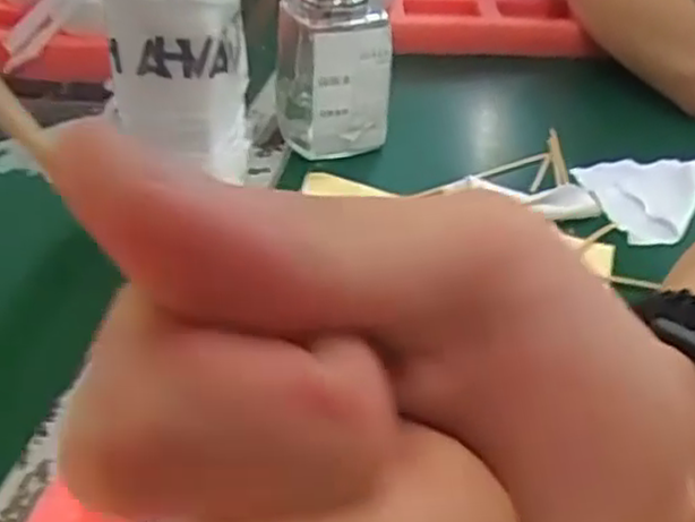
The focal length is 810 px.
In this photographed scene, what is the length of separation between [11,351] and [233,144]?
595 mm

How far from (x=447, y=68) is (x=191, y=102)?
0.346 metres

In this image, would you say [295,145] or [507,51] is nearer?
[295,145]

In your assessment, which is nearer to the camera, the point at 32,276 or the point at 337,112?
the point at 337,112

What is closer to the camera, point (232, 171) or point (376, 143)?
point (232, 171)

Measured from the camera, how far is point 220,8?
317 mm

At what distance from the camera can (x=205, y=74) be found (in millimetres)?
324

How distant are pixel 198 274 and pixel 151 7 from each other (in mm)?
249

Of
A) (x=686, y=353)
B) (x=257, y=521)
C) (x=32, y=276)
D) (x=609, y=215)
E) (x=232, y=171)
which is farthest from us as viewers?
(x=32, y=276)

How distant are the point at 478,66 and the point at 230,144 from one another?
0.340 meters

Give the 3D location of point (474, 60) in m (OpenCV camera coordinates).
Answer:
(0.102, -0.160, 0.643)

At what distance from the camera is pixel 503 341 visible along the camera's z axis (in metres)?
0.108

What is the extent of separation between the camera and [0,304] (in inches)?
32.10

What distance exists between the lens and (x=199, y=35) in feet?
1.034

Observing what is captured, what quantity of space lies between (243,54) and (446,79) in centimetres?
30.4

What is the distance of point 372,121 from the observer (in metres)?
0.485

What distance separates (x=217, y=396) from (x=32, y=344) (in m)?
0.837

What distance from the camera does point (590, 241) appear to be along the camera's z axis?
419mm

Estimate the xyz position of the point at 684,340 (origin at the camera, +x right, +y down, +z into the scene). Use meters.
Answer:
(0.069, 0.016, 0.167)

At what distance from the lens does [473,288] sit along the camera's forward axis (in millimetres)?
106

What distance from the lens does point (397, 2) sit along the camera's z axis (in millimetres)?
685

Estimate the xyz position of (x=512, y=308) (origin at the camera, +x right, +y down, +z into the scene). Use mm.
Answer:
(22, 6, 108)

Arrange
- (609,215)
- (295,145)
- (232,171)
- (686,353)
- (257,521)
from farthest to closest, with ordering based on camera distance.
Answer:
(295,145)
(609,215)
(232,171)
(686,353)
(257,521)
